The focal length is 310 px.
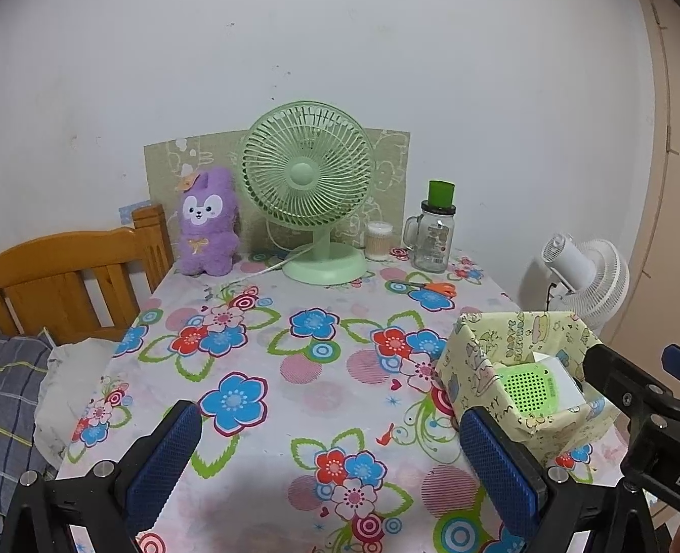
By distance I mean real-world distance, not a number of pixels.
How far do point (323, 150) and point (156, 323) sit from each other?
1.263 ft

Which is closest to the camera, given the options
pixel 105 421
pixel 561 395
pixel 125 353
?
pixel 561 395

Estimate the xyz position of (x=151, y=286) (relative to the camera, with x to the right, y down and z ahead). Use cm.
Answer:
(-45.8, 1.2, 65.8)

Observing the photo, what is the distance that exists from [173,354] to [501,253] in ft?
2.780

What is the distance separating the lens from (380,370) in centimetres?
38.0

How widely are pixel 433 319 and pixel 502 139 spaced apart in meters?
0.536

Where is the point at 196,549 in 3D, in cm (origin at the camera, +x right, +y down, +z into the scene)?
(-12.2, 22.5, 16.4)

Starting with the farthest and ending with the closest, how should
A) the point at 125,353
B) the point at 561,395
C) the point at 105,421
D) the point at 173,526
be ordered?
the point at 125,353
the point at 105,421
the point at 561,395
the point at 173,526

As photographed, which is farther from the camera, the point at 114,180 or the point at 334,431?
the point at 114,180

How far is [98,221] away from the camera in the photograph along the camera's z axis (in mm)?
600

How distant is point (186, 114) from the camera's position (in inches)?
21.59

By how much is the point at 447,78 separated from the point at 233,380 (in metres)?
0.743

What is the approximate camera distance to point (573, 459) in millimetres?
236

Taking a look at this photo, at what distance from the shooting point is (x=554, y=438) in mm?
202

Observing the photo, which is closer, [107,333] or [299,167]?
[299,167]

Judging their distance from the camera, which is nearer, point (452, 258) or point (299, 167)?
point (299, 167)

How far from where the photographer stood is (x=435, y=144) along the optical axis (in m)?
0.663

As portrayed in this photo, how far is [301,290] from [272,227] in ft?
0.710

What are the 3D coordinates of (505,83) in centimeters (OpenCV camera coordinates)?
(41.7, -50.4, 59.6)

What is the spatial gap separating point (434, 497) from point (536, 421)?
119 mm

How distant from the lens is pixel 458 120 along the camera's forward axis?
639 mm

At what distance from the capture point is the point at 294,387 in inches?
13.85

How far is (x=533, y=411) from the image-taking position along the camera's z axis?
0.246 meters
